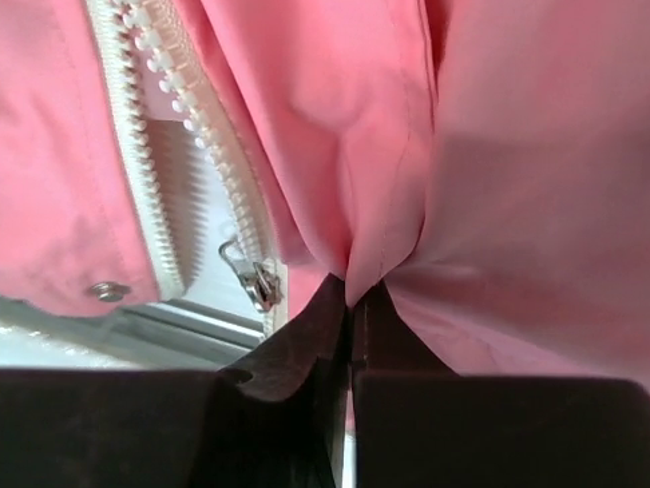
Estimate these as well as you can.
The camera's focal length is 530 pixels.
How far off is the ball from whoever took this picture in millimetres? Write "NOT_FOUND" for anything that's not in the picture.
NOT_FOUND
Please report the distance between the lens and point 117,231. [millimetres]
143 mm.
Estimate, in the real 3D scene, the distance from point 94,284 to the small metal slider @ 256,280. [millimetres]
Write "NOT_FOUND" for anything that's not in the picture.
47 mm.
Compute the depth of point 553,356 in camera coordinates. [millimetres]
144 mm.
